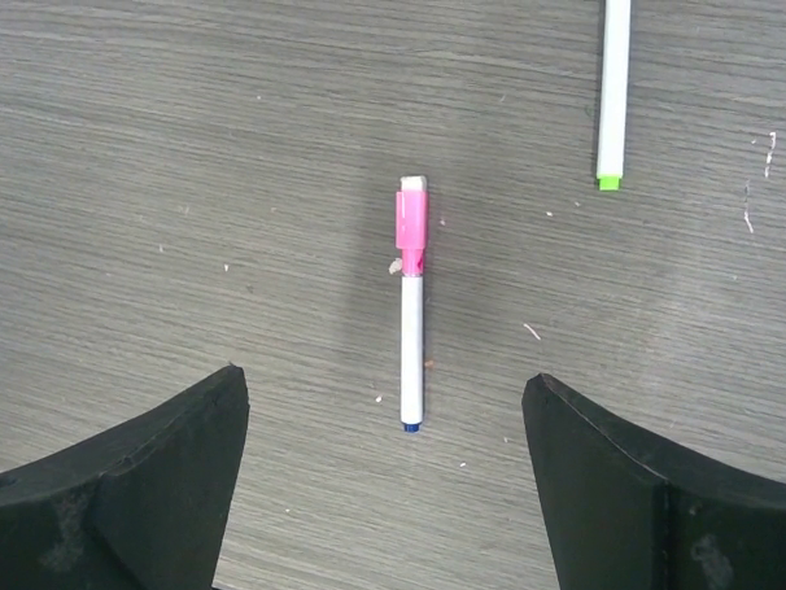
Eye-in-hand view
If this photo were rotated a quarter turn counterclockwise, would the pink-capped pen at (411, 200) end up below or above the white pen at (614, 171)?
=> below
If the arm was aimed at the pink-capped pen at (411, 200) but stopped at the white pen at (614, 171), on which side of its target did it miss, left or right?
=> right
